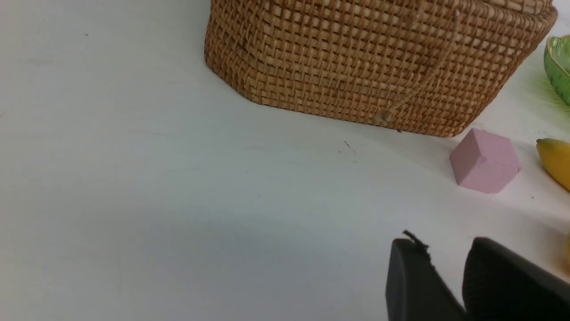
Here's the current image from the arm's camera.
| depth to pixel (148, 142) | 264mm |
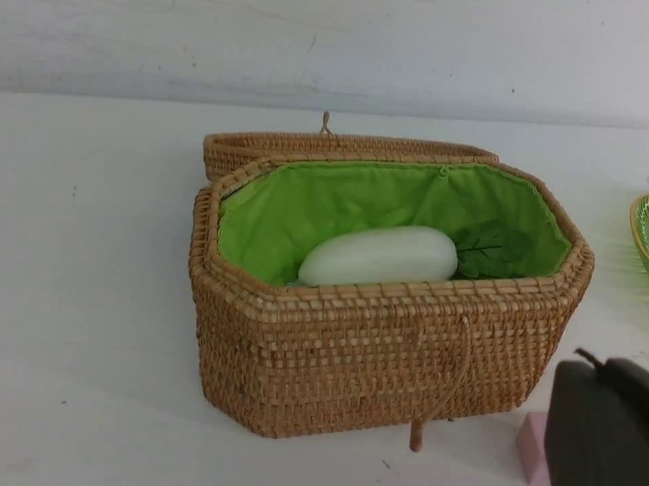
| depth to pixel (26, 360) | 459mm |
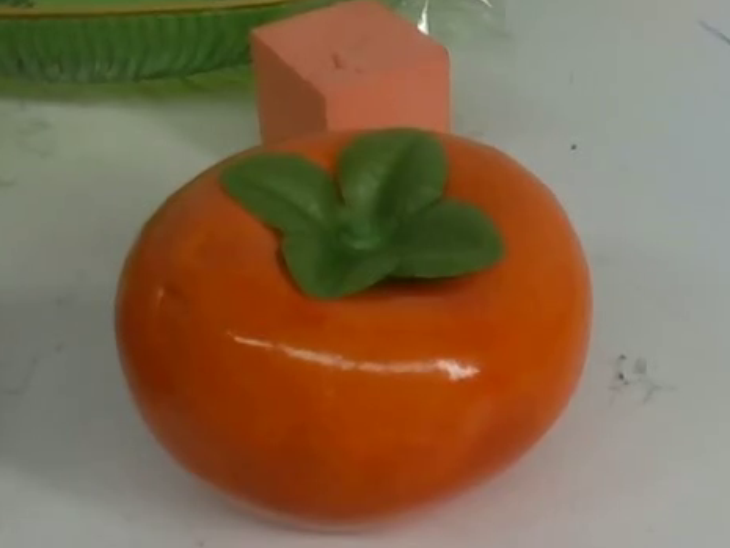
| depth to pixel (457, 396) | 248mm |
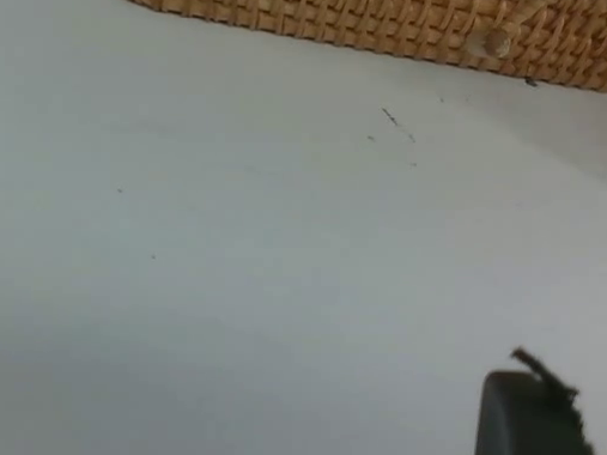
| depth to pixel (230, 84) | 310mm |
